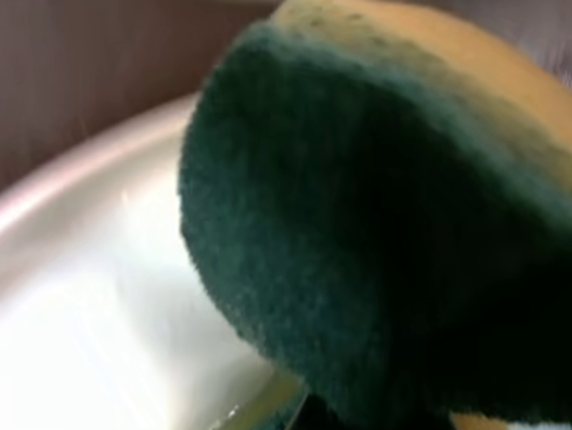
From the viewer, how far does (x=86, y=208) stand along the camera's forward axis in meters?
0.10

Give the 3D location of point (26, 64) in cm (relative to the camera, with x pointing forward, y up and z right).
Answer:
(9.0, 2.4, -4.0)

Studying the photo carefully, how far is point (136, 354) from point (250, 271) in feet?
0.15

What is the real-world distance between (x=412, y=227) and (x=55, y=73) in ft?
0.21

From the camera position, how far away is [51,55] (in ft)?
0.30

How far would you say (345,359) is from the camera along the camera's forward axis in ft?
0.24

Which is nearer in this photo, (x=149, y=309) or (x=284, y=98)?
(x=284, y=98)

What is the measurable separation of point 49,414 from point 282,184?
0.235 ft

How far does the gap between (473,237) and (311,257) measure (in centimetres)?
2.2

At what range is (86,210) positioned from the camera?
9.9 centimetres

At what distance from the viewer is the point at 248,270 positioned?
79 mm

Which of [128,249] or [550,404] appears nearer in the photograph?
[550,404]

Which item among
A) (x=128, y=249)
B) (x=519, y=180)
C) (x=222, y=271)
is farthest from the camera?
(x=128, y=249)

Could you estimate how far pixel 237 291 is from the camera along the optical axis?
8.1cm

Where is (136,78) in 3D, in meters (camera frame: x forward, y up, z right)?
(0.094, 0.023, -0.025)

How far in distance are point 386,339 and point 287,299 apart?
0.01 metres

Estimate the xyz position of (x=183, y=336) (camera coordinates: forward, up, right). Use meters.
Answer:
(0.112, -0.025, -0.020)

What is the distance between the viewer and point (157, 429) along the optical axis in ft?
0.39

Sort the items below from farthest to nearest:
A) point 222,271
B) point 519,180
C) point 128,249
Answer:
point 128,249
point 222,271
point 519,180

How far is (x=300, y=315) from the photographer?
0.08 m

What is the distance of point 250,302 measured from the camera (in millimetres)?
80

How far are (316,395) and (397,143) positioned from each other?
40 millimetres

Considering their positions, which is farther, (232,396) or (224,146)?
(232,396)
